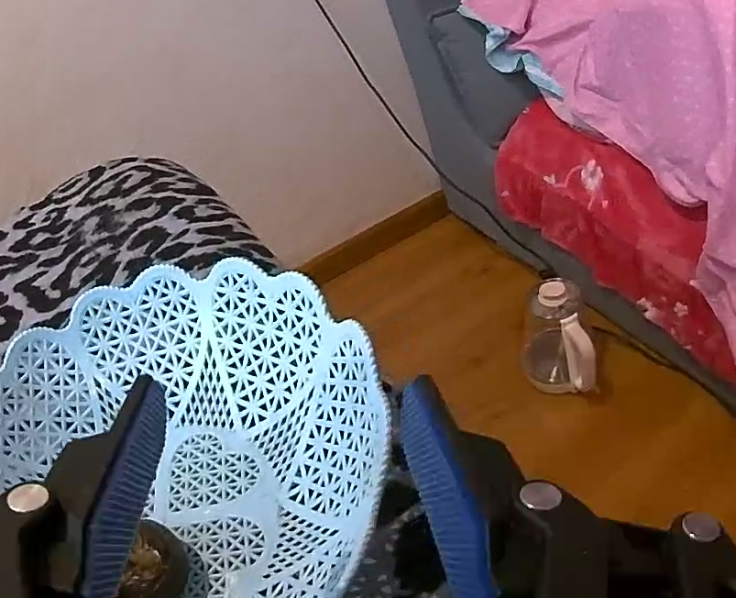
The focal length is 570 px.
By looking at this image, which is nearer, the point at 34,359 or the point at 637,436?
the point at 34,359

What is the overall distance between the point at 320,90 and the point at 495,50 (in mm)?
437

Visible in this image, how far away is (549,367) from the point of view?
1048 millimetres

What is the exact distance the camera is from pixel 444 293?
137.0cm

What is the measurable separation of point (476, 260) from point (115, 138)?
92.0 cm

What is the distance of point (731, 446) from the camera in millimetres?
835

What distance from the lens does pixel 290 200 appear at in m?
1.385

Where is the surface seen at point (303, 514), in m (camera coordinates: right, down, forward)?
(-0.022, 0.081, 0.200)

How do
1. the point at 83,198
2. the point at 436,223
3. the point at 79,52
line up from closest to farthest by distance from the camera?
the point at 83,198
the point at 79,52
the point at 436,223

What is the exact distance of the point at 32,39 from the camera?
37.02 inches

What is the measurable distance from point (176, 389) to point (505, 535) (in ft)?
0.702

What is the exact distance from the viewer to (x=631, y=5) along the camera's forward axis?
74.7cm

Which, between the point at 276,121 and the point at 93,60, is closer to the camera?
the point at 93,60

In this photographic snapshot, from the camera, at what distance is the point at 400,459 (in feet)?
0.719

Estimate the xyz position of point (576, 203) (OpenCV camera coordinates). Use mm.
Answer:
(403, -174, 1021)

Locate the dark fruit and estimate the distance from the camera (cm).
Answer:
(153, 565), 17.6 cm

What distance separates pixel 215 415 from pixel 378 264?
4.225 feet

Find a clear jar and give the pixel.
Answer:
(556, 336)

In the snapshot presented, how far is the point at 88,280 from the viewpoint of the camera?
37.6 centimetres
